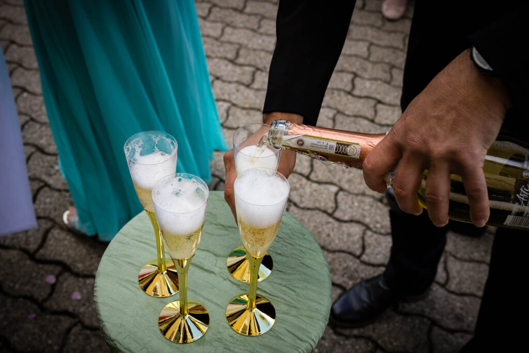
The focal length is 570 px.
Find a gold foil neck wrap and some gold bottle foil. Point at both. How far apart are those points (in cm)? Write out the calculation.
Gold foil neck wrap: pixel (340, 137), depth ≈ 58.2 cm
Gold bottle foil: pixel (324, 142), depth ≈ 58.5 cm
Difference in the image plane ≈ 1.8 cm
Depth difference = 58.5 − 58.2 = 0.3 cm
Distance = √(difference in the image plane² + depth difference²) = √(1.8² + 0.3²) = 1.8 cm
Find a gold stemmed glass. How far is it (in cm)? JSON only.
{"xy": [181, 247], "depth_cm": 56.6}
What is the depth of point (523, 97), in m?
0.503
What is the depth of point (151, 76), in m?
0.867
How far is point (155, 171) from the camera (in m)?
0.590
